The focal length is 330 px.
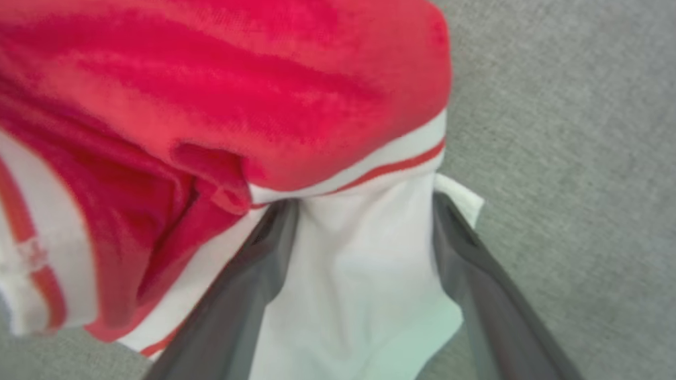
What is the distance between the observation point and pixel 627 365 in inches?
4.43

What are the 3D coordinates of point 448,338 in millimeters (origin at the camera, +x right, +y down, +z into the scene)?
(38, 51, 111)

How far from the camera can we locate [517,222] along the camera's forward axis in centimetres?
10.3

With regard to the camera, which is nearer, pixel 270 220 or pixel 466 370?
pixel 270 220

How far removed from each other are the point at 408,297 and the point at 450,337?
0.025 meters

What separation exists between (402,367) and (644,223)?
0.097 metres

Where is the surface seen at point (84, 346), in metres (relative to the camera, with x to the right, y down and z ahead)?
(-0.091, 0.056, 0.119)

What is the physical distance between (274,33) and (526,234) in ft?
0.314

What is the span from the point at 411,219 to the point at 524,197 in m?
0.039

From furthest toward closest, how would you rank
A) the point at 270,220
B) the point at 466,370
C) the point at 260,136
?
the point at 466,370, the point at 270,220, the point at 260,136

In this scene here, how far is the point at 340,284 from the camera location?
10.4 centimetres

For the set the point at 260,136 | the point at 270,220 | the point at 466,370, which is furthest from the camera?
the point at 466,370

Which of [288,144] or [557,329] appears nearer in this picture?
[288,144]

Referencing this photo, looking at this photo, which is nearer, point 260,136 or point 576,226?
point 260,136

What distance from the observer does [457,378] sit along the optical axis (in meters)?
0.116

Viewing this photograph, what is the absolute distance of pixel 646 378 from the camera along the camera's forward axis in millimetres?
114

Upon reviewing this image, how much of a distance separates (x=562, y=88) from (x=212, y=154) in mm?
103

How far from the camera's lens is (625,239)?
4.08 inches

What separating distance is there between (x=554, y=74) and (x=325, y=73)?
7.5cm

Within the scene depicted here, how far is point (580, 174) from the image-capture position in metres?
0.100

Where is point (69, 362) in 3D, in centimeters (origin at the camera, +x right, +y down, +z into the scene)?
(-9.7, 6.3, 12.1)

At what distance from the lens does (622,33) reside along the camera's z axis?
0.093 m

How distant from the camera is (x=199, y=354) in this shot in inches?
2.40
